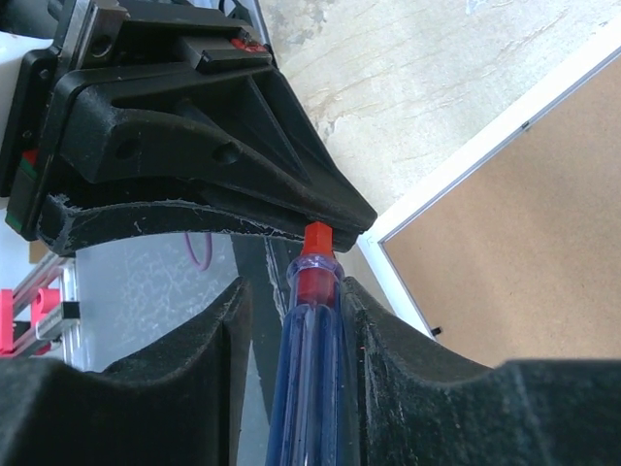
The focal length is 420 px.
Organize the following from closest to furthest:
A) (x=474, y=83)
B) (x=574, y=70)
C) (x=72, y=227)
(x=72, y=227)
(x=574, y=70)
(x=474, y=83)

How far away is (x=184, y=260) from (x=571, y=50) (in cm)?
41.3

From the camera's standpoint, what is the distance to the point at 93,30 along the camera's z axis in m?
0.106

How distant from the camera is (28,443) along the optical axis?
32 millimetres

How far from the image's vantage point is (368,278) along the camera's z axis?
333 mm

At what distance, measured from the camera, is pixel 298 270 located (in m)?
0.149

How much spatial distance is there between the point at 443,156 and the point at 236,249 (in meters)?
0.227

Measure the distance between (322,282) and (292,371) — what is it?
3.3 centimetres

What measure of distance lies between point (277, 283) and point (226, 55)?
0.263 metres

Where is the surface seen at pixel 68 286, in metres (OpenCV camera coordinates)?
(-0.416, 0.093, 0.707)

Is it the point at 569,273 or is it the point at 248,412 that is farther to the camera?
the point at 248,412

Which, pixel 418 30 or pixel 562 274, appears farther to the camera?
pixel 418 30

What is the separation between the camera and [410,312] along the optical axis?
295 mm

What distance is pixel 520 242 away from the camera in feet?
0.842

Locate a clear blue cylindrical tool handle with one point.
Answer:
(309,387)

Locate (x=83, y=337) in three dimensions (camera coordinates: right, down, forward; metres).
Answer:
(-0.364, 0.168, 0.661)

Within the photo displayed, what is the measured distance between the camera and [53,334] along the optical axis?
2.305ft

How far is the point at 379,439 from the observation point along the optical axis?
7.5 centimetres
